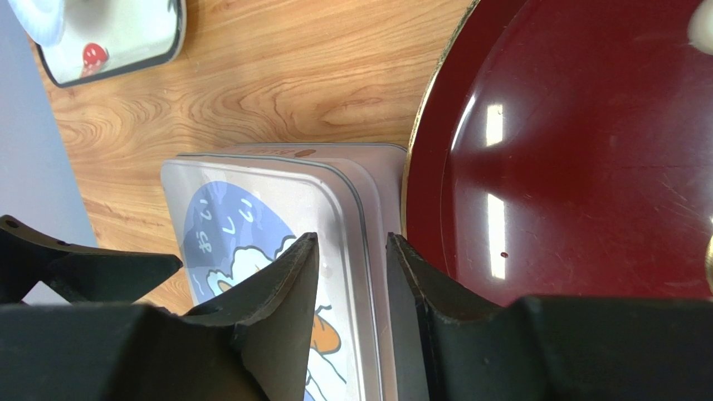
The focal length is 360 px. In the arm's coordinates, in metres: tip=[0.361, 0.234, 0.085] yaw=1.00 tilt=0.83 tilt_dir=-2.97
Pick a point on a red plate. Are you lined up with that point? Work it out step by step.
Red plate: at (558, 177)
Going straight down, the gripper lands at: (355, 237)
Offset right in the picture ≈ 0.064 m
Offset up in the picture ≈ 0.023 m
Picture right, in the arm's axes = (cos(yaw), sin(yaw)) = (cos(1.00), sin(1.00)) = (0.540, 0.841)
Picture up, in the arm's axes = (-sin(yaw), cos(yaw)) = (-0.841, 0.540)
Move = offset right × picture right + offset up × picture up = 0.064 × (0.540, 0.841) + 0.023 × (-0.841, 0.540) = (0.015, 0.066) m
Goal = tip + move = (0.361, 0.234) + (0.015, 0.066) = (0.376, 0.300) m
Length of the move = √(0.015² + 0.066²) = 0.068 m
Lined up (within 0.02 m)? 0.068 ≥ 0.02, so no
